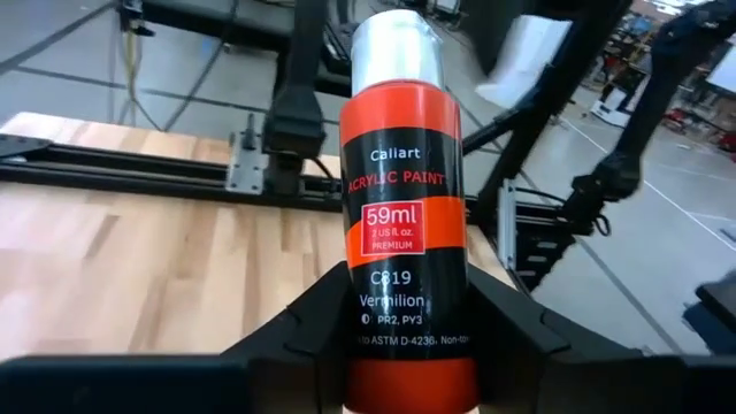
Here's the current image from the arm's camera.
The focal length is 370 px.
> How far back from the lens is the surface at (x=251, y=269) (cm)?
46.6 cm
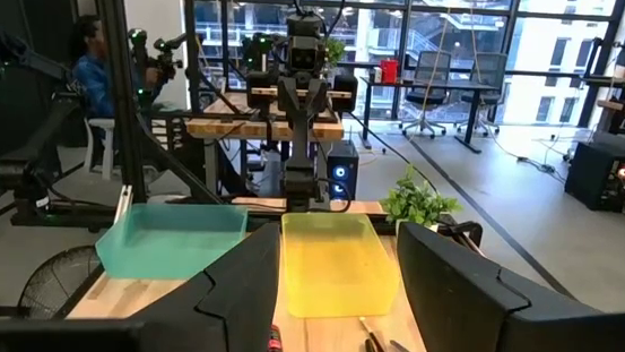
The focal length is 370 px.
> How far back from the lens is the surface at (x=530, y=143) (cm)?
447.0 cm
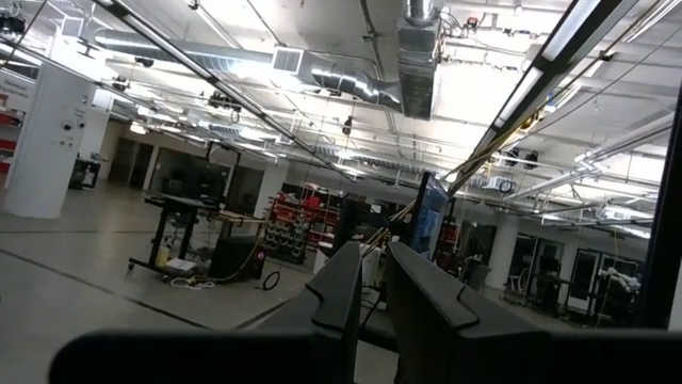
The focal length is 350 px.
> How far back from the lens is the surface at (x=648, y=196) (cm)?
484.9 cm
